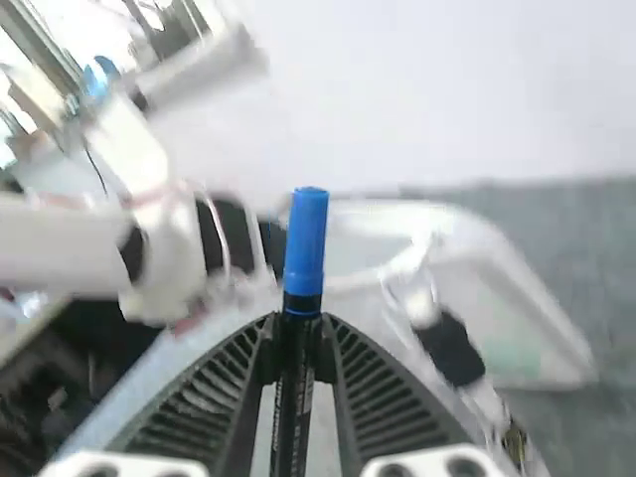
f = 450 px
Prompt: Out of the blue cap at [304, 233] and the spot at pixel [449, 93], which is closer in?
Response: blue cap at [304, 233]

